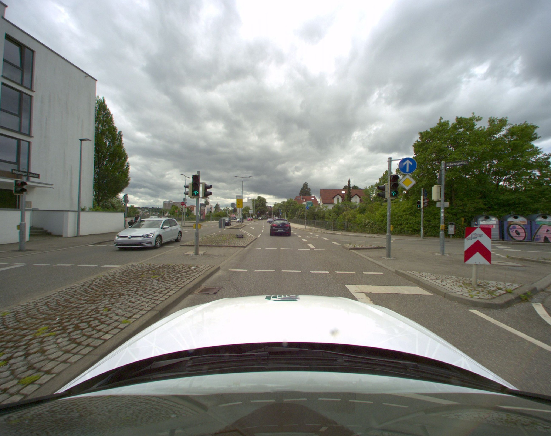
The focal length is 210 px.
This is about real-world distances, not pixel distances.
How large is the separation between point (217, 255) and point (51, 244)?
29.5ft

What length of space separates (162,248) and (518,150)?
22.1 m

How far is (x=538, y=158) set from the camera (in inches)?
509

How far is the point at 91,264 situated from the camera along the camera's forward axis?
637 centimetres

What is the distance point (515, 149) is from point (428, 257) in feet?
43.9

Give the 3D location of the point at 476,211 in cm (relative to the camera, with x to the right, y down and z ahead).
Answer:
(1431, -38, 1498)

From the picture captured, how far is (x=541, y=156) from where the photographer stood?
1273 cm

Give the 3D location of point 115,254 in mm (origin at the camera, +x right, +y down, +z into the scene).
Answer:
(-6464, 1476, 8139)

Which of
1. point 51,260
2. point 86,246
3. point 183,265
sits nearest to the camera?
point 183,265

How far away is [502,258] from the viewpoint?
7.69m

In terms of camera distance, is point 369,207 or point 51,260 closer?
point 51,260

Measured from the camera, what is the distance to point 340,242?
13182mm

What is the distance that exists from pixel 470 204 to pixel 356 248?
35.4ft

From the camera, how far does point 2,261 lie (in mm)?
6828

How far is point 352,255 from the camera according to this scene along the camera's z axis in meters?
8.46

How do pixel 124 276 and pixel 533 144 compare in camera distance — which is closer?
pixel 124 276

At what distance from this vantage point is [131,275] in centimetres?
482

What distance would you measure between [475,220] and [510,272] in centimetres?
1140

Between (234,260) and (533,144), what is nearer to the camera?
(234,260)

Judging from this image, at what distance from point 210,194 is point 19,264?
604cm

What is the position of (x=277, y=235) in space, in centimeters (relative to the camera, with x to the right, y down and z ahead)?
(-16, 155, 1699)

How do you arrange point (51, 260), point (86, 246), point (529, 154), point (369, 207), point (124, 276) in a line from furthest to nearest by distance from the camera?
point (369, 207) → point (529, 154) → point (86, 246) → point (51, 260) → point (124, 276)

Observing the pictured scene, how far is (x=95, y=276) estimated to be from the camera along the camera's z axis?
15.7 ft
